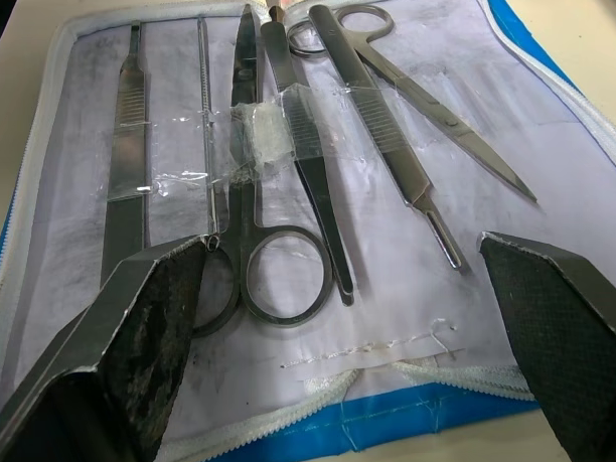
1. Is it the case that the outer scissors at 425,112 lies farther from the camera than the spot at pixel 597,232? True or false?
true
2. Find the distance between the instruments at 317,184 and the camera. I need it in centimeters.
10.8 cm
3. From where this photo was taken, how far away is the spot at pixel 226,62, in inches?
5.4 in
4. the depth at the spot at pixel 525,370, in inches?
3.2 in
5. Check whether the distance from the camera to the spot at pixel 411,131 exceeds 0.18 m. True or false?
false
